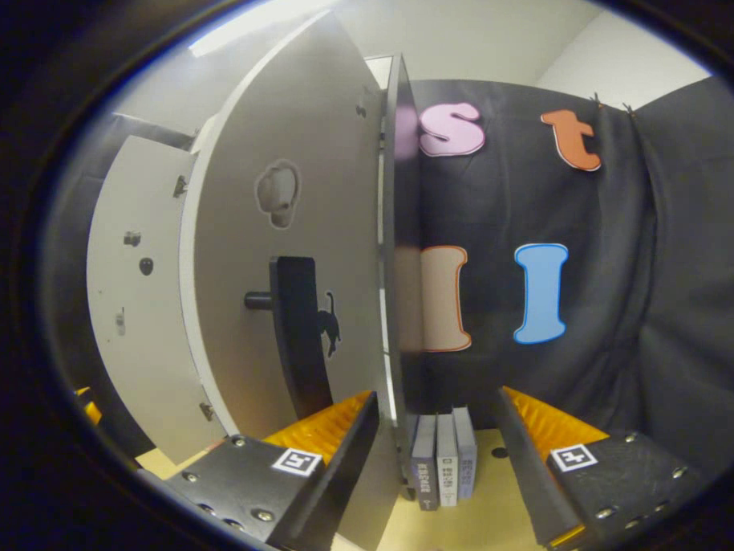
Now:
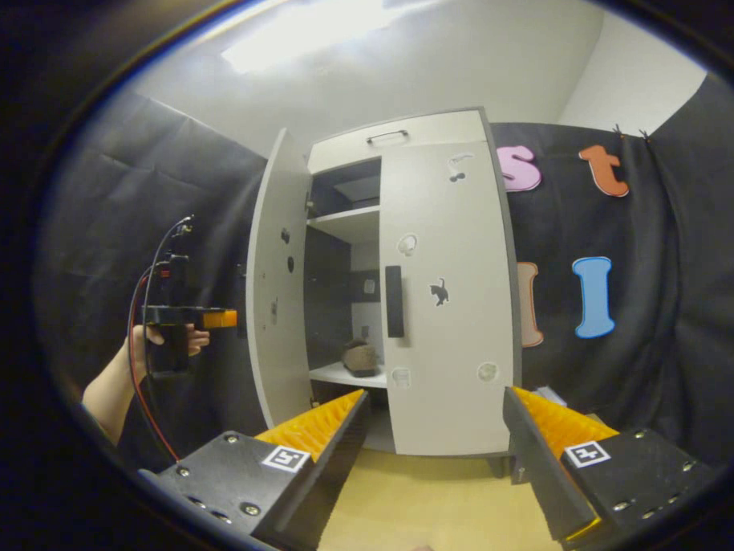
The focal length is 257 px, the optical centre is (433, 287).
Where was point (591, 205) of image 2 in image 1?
[549, 179]
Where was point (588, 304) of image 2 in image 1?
[532, 301]
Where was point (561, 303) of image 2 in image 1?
[496, 298]
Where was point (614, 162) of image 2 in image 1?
[585, 131]
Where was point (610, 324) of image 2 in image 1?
[560, 328]
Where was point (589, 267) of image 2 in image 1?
[537, 256]
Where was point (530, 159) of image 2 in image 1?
[474, 119]
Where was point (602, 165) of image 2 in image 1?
[570, 133]
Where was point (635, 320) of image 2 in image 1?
[592, 324]
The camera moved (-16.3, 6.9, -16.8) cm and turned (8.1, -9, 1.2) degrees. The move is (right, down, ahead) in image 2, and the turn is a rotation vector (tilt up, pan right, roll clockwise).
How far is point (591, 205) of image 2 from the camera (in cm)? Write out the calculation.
Match in image 1: (549, 179)
Lens distortion: too large to triangulate
Depth ≈ 80.1 cm
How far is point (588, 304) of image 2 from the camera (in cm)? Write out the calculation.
Match in image 1: (532, 301)
Lens distortion: too large to triangulate
Depth ≈ 79.7 cm
